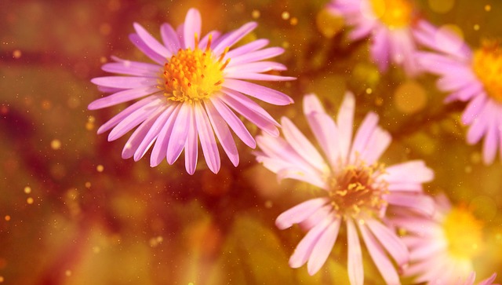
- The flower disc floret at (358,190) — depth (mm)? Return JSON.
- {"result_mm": 113}
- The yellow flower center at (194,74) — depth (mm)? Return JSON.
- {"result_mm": 109}
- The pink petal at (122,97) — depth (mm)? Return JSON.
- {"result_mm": 109}
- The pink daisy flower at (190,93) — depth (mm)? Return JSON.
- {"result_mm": 108}
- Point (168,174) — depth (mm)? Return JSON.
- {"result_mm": 110}
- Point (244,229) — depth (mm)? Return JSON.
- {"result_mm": 112}
